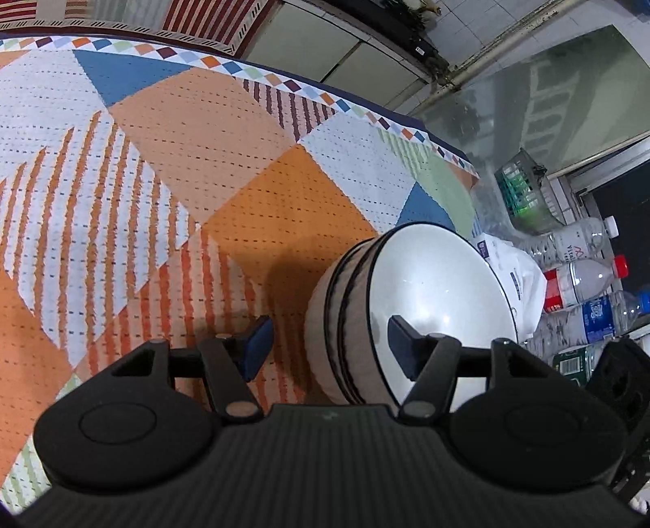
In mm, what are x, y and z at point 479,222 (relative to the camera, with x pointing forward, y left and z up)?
(434, -238, 44)

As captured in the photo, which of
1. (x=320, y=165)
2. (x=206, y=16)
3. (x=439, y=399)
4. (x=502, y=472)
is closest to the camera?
(x=502, y=472)

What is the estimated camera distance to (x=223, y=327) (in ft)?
0.561

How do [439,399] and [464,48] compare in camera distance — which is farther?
[464,48]

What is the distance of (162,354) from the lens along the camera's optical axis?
0.076 meters

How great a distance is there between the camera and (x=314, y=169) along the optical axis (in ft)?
0.857

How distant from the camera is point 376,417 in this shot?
0.057 meters

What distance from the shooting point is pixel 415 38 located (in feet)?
3.161

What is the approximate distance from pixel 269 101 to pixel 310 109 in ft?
0.159

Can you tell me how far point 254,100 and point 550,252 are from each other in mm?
450

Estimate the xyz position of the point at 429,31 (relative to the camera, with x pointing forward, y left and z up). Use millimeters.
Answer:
(1131, -491, 1069)

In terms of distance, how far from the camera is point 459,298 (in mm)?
184

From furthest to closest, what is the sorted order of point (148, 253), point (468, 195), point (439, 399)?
point (468, 195) > point (148, 253) > point (439, 399)

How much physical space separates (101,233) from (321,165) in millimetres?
192

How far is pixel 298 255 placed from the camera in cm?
22.1

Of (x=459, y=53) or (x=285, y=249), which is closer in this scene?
(x=285, y=249)

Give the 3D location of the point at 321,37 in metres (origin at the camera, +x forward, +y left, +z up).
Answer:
(0.876, 0.023, 0.752)

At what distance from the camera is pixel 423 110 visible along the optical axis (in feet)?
3.414

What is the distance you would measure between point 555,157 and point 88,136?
0.969m

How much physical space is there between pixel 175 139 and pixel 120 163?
46 millimetres

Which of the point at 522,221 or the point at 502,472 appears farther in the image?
the point at 522,221

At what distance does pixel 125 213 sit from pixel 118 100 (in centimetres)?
9.8

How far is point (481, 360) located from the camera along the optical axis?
0.084 metres
